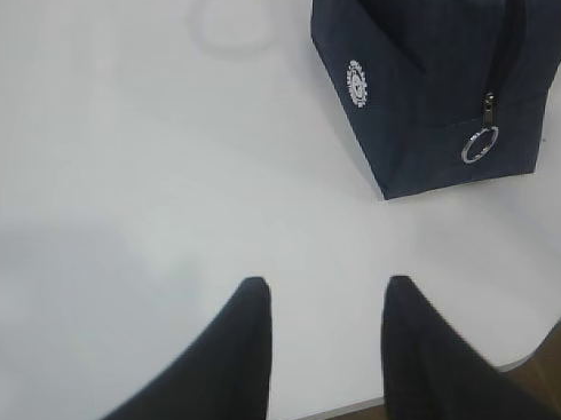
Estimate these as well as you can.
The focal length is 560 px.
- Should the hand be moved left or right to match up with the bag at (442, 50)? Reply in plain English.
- Right, as far as I can tell.
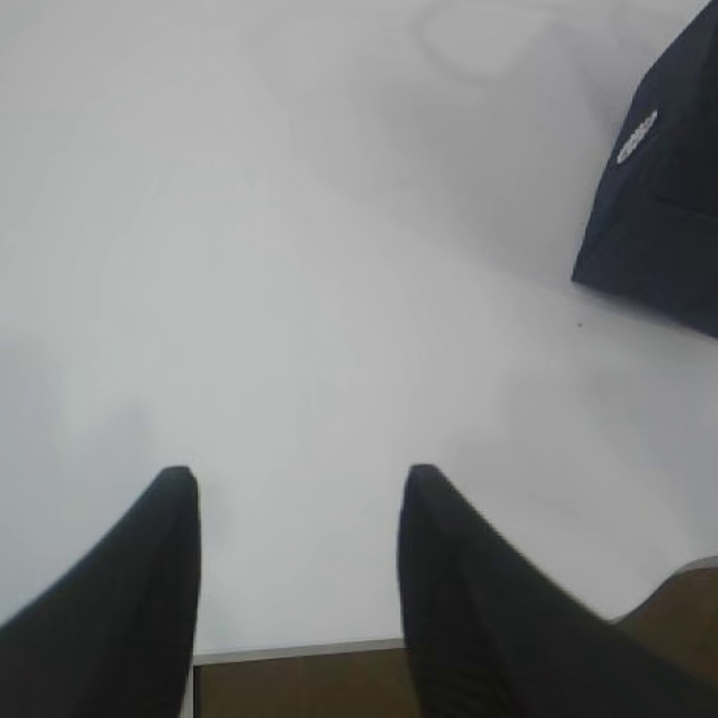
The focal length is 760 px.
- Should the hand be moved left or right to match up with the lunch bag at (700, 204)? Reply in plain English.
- Right, as far as I can tell.
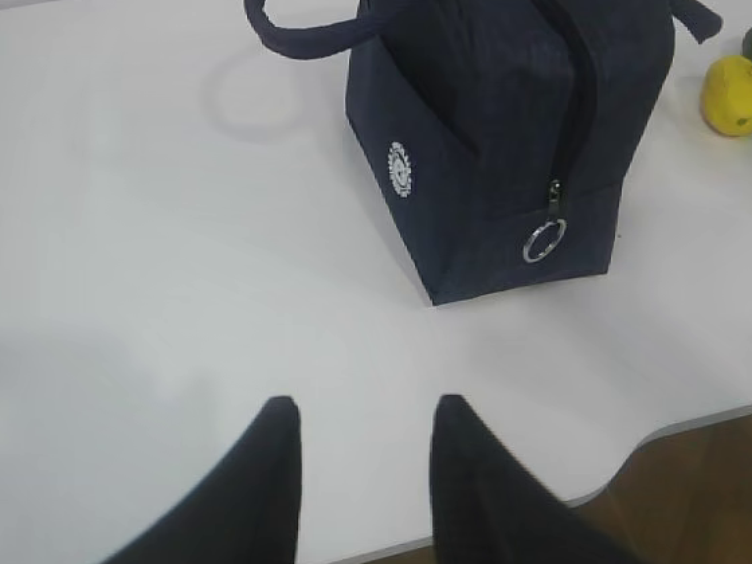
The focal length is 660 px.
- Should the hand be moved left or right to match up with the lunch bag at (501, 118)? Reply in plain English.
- Right, as far as I can tell.
